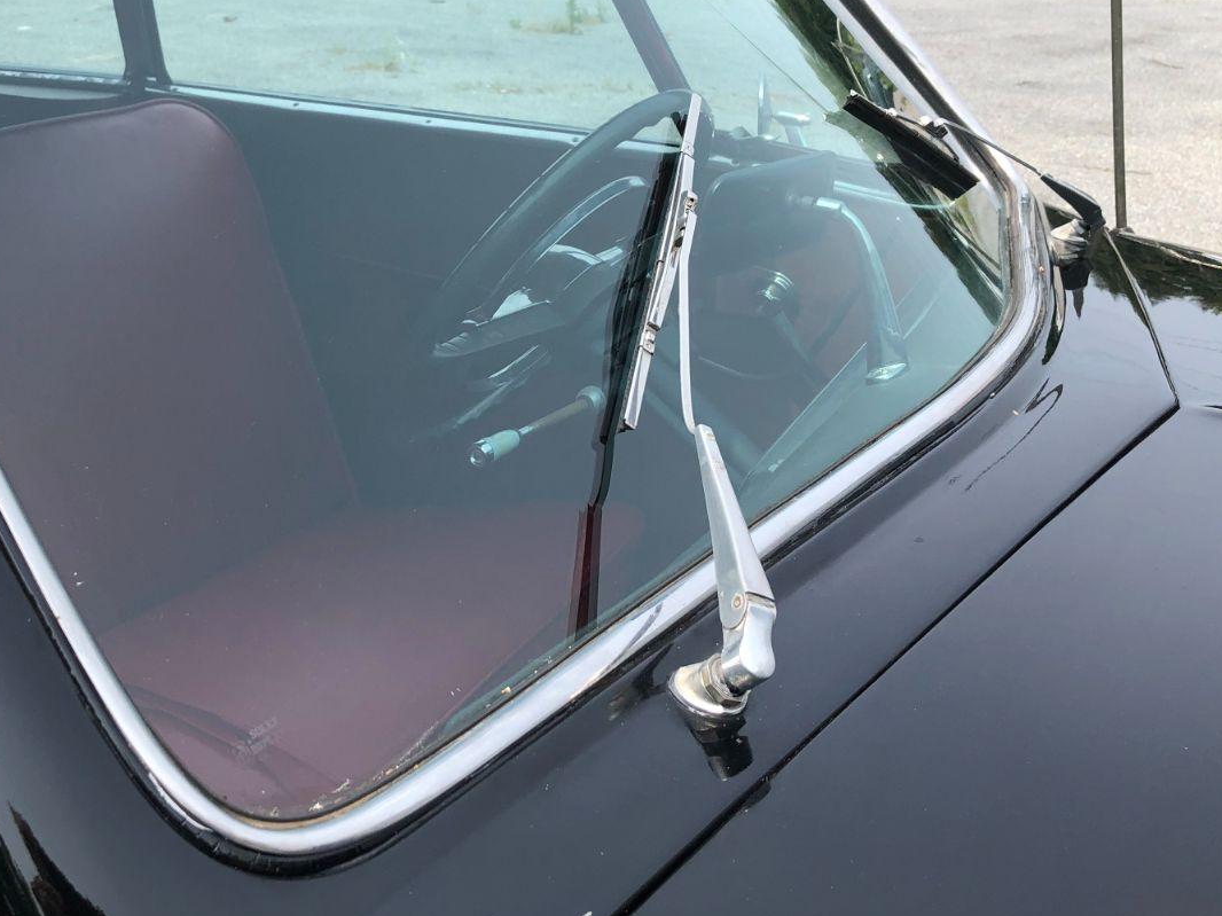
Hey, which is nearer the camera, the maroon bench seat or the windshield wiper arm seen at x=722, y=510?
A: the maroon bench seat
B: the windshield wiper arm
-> B
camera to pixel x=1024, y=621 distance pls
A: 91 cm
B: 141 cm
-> B
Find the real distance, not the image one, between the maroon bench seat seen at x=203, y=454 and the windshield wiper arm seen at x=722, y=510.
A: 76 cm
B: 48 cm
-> B
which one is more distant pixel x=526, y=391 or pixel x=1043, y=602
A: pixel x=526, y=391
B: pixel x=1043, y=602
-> A
